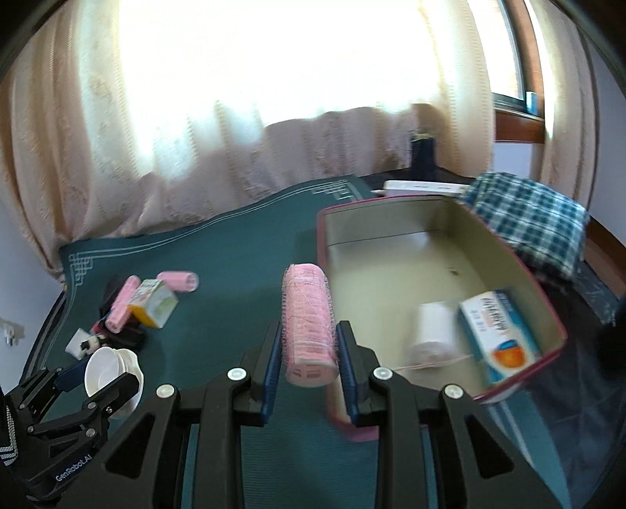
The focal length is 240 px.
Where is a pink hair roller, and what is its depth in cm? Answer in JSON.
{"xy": [310, 323], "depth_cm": 10.8}
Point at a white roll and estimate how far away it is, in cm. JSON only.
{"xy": [432, 325], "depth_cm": 15.7}
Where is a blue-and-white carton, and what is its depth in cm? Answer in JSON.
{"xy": [497, 333], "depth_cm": 14.7}
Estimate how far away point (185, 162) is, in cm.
38.1
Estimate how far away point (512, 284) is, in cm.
16.1
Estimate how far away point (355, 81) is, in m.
0.38
